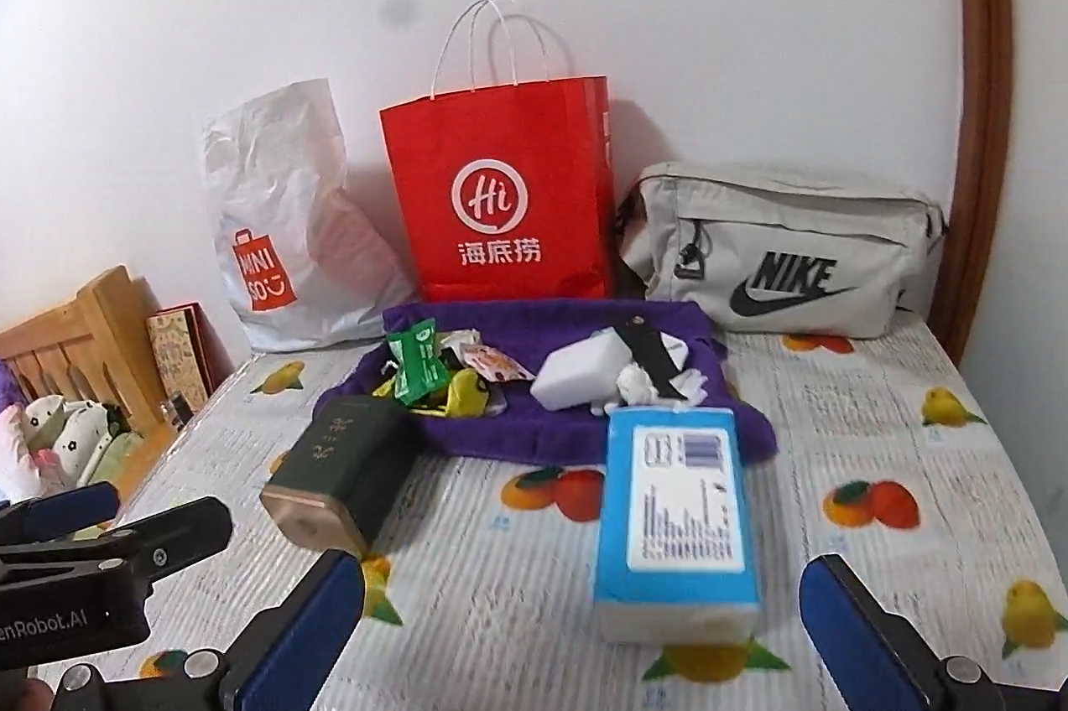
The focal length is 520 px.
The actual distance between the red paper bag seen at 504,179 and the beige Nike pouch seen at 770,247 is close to 28.5 cm.
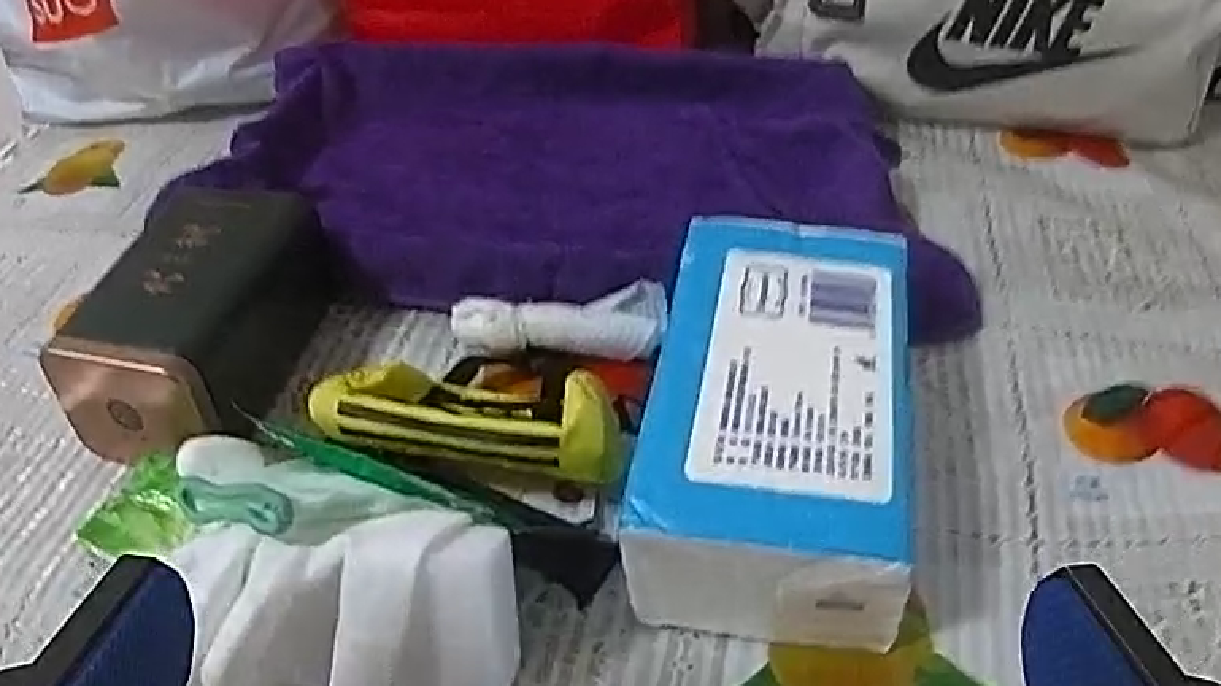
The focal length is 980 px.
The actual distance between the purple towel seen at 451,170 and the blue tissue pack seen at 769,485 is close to 31.6 cm.
